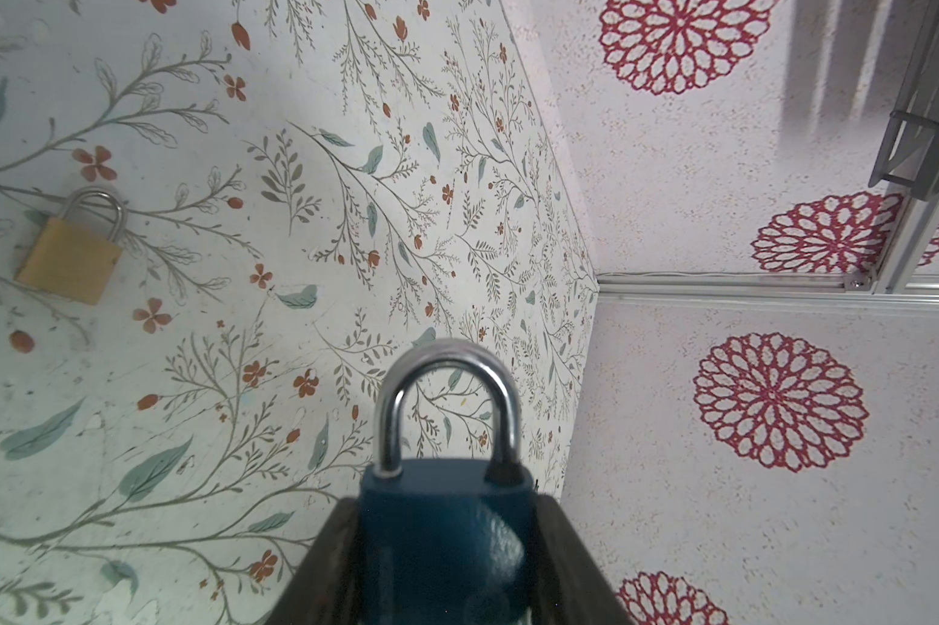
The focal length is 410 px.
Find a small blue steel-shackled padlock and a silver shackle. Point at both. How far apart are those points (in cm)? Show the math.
Small blue steel-shackled padlock: at (449, 522), depth ≈ 8.3 cm
Silver shackle: at (445, 353), depth ≈ 9.1 cm
Difference in the image plane ≈ 3.1 cm
Depth difference = 9.1 - 8.3 = 0.8 cm
Distance = √(difference in the image plane² + depth difference²) = √(3.1² + 0.8²) = 3.2 cm
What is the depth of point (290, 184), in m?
0.24
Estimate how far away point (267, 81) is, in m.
0.23
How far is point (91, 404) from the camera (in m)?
0.17
